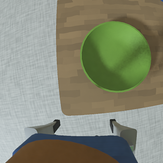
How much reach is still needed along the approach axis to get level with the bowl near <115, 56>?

About 67 millimeters

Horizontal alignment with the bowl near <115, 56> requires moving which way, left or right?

Right

